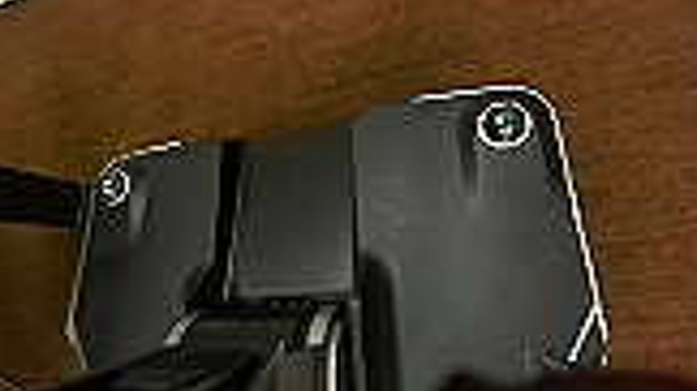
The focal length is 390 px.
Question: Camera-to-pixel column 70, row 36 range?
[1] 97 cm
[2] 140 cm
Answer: 1

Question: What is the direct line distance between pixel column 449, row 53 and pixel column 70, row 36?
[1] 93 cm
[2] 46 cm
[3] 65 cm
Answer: 1

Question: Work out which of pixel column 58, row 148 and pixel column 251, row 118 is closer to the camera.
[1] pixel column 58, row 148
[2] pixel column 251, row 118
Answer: 2

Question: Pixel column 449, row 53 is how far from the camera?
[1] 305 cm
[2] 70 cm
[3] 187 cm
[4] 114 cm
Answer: 2

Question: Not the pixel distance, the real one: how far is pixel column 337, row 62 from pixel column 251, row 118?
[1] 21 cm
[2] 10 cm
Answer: 1

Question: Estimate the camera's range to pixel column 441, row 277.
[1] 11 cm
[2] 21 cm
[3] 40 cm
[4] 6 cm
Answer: 3

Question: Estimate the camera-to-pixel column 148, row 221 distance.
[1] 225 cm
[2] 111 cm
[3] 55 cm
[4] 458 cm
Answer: 3

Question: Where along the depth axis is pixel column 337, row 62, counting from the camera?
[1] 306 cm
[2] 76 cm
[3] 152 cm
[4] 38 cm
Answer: 2

